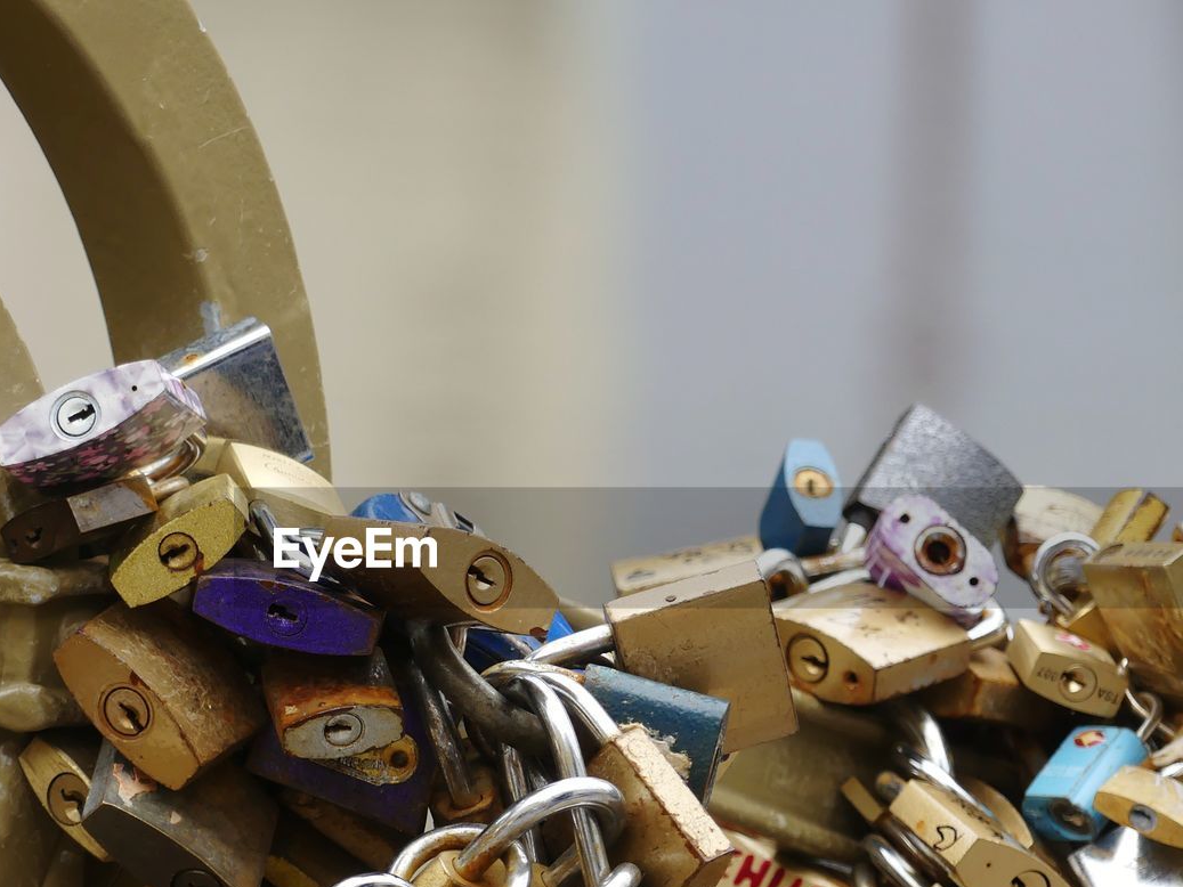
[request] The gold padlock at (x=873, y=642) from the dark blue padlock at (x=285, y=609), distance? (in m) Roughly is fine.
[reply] ~0.18 m
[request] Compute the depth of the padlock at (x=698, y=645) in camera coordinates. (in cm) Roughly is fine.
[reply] ~52 cm
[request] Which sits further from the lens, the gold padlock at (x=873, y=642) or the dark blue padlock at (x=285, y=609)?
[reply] the gold padlock
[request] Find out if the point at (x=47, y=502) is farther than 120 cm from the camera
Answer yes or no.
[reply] no
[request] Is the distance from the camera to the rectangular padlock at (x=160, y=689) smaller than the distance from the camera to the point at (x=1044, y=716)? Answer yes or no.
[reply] yes
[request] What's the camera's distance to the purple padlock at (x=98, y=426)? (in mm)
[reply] ~492 mm
